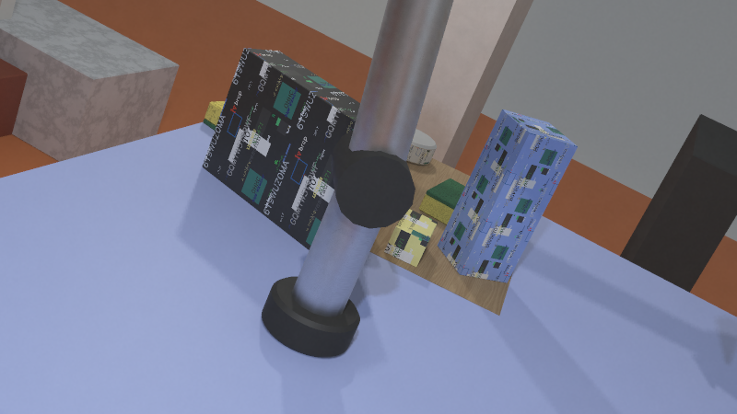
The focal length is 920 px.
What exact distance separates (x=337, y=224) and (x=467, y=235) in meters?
0.357

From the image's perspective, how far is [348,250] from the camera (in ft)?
2.652

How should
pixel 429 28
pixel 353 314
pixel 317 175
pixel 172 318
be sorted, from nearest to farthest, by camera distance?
pixel 429 28 → pixel 172 318 → pixel 353 314 → pixel 317 175

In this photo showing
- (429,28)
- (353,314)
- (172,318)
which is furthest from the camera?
(353,314)

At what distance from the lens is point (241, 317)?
0.846m

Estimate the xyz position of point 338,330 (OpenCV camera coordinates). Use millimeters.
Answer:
(-27, 112, 827)

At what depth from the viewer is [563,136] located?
1.106 metres

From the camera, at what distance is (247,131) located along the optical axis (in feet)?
3.500

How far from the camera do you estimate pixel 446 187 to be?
4.278 ft

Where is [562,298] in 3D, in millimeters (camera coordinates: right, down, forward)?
(251, 119, 1190)

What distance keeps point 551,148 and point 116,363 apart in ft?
1.902

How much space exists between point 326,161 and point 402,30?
29.2 cm

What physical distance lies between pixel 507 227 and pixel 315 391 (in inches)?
16.28

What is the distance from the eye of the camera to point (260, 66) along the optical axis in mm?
1047

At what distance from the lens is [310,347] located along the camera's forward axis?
32.46 inches

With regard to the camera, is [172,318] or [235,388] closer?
[235,388]

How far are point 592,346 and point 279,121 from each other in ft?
1.493

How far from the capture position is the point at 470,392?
886 millimetres

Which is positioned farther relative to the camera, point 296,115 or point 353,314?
point 296,115

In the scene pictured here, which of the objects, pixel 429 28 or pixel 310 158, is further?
pixel 310 158

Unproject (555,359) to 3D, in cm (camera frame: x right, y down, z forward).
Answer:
(20.8, 17.0, 102.3)

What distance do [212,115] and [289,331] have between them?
49.8 cm

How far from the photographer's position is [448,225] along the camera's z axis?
1.167 metres
